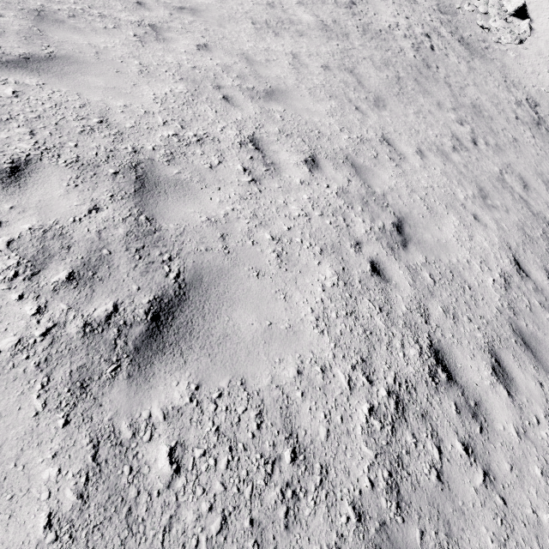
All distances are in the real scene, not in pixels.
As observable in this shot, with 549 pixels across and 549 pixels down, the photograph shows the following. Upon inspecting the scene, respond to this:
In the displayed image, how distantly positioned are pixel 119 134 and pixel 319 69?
289 inches

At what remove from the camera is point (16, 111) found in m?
2.96

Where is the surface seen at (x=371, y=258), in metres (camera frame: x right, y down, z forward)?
(1.39, -0.23, 3.91)

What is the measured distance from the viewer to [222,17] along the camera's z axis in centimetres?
813

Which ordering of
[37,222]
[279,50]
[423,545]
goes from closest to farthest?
1. [423,545]
2. [37,222]
3. [279,50]

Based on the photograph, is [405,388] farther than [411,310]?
No

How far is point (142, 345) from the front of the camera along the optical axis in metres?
2.05

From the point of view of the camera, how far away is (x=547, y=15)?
91.7 ft

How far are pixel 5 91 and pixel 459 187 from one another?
8.52m

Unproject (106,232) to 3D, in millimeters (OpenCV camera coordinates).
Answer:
(-1532, -388, 2508)

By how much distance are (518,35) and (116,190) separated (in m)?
38.8

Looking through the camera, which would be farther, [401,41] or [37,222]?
[401,41]

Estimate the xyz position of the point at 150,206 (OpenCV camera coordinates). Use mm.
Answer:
(-1315, -723, 2912)

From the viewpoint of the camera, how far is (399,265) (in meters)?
4.09

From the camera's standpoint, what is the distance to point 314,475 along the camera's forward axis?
6.57 ft

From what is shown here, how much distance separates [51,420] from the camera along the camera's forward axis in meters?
1.60

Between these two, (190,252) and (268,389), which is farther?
(190,252)

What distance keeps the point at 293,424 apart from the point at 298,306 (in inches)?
44.6

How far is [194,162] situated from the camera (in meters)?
3.69

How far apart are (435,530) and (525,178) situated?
12068mm

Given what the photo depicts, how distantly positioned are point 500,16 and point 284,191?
37.8 metres

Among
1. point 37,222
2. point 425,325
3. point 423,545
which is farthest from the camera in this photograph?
point 425,325

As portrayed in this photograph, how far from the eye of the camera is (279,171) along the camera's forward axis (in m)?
4.36
